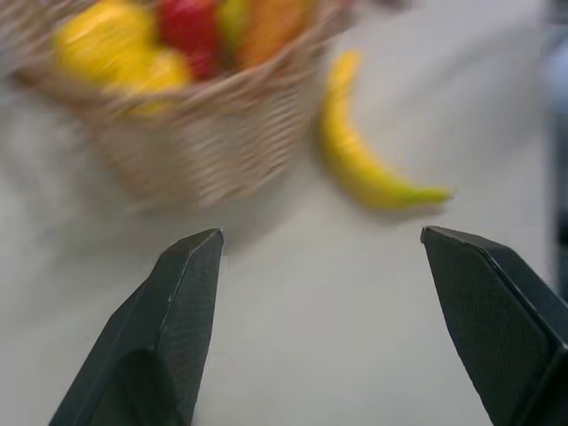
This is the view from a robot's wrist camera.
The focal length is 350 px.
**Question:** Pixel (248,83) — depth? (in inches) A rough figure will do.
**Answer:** 6

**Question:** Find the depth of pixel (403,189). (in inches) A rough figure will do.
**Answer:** 9

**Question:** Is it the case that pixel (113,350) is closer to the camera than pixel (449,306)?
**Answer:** Yep

